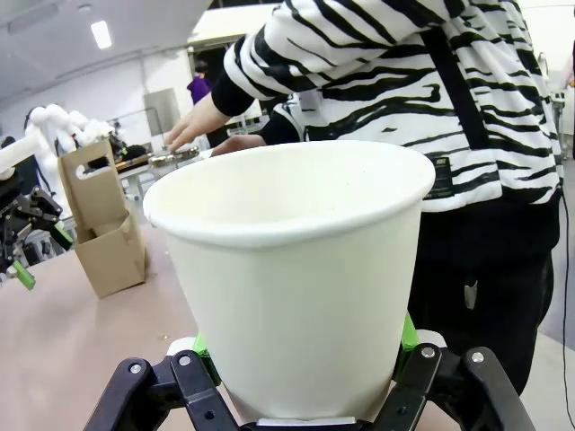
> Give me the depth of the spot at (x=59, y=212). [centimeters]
39.7
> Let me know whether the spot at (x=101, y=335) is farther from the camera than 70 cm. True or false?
False.
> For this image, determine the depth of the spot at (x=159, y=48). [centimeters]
523.9
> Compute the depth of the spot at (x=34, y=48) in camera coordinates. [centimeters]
269.2
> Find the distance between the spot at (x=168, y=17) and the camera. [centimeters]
364.5
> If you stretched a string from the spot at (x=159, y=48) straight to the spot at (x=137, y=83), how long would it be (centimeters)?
80.0
